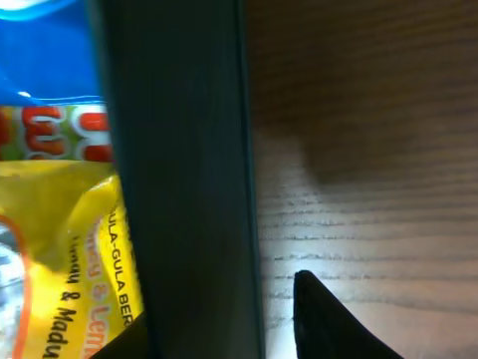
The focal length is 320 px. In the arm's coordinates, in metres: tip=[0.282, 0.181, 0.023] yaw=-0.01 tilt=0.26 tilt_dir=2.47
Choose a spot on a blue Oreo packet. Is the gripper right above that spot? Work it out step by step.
Blue Oreo packet: at (9, 46)
Spot straight below the gripper: (239, 296)
Gap right in the picture ~ -0.062 m
Gap up in the picture ~ 0.069 m
Picture right, in the arm's axes = (cos(yaw), sin(yaw)) = (cos(-0.01), sin(-0.01)) = (1.000, -0.010)
Picture up, in the arm's axes = (-sin(yaw), cos(yaw)) = (0.010, 1.000)
Move = gap right * picture right + gap up * picture up = -0.062 * (1.000, -0.010) + 0.069 * (0.010, 1.000) = (-0.061, 0.070) m
Goal = tip + move = (0.282, 0.181) + (-0.061, 0.070) = (0.221, 0.251) m
Distance to move = sqrt((-0.061)**2 + 0.070**2) = 0.093 m
Lined up (within 0.02 m)? 0.093 >= 0.02, so no
